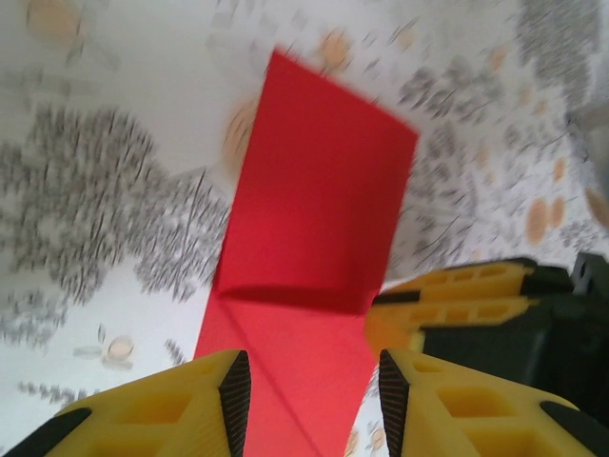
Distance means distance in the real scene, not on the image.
Q1. Checking: how far is the spot at (435, 396) from the spot at (401, 156)? Use a full sentence.
A1. As the crow flies, the spot at (435, 396) to the spot at (401, 156) is 151 mm.

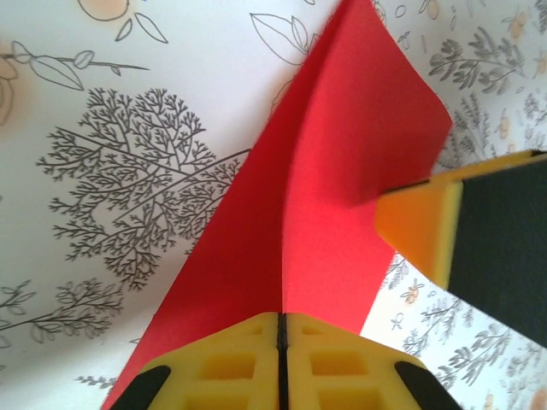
Q2. Checking: how far is the spot at (119, 315) from the spot at (93, 331)? Use a full sentence.
A2. As the crow flies, the spot at (119, 315) to the spot at (93, 331) is 8 mm.

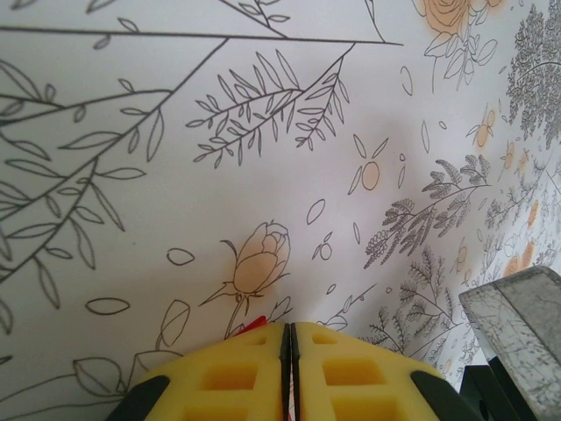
Q3. Checking: how far is the spot at (127, 260) from the spot at (256, 375)? Use a full sentence.
A3. As the crow flies, the spot at (127, 260) to the spot at (256, 375) is 33 mm.

